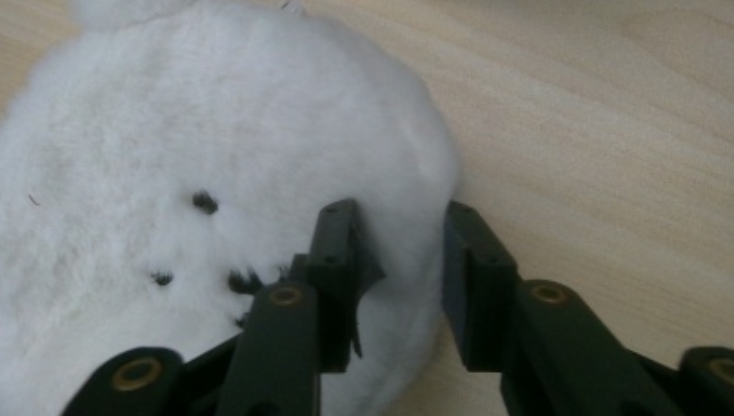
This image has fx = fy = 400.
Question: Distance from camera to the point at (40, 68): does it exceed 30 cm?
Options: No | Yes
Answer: No

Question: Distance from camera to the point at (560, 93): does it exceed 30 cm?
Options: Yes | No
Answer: No

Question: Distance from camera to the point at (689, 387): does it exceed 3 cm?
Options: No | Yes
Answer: Yes

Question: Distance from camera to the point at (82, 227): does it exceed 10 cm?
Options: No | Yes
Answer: Yes

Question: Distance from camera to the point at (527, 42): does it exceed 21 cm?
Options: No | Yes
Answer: No

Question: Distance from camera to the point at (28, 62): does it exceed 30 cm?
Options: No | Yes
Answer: No

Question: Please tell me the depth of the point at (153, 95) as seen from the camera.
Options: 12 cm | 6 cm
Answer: 12 cm

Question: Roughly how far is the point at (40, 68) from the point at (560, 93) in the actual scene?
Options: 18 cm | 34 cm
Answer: 18 cm

